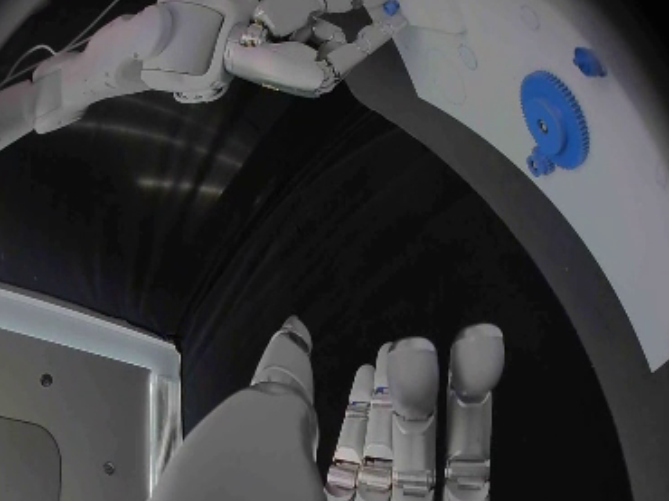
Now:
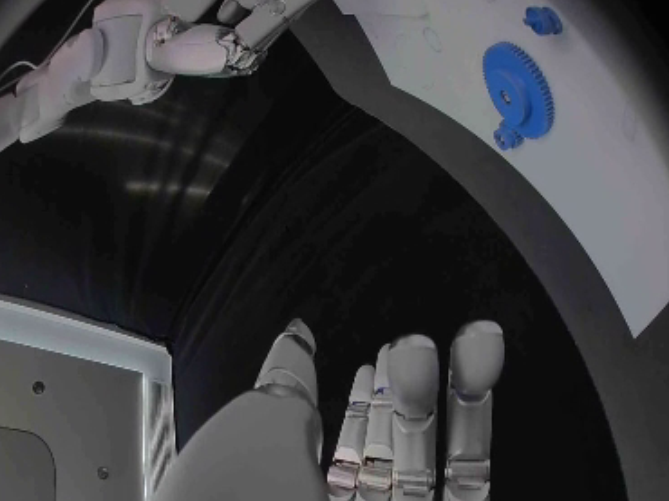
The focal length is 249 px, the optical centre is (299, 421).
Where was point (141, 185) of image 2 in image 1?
[154, 182]
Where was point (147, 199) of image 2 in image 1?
[159, 196]
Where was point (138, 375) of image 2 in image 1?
[146, 371]
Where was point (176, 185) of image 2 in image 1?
[189, 183]
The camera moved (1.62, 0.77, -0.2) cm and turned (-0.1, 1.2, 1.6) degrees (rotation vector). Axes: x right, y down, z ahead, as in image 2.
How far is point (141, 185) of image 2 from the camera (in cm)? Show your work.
Same point in image 1: (154, 182)
Lens distortion: too large to triangulate
Depth by eye ≈ 81.6 cm
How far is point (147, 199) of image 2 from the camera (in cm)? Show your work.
Same point in image 1: (159, 196)
Lens distortion: too large to triangulate
Depth by eye ≈ 88.3 cm
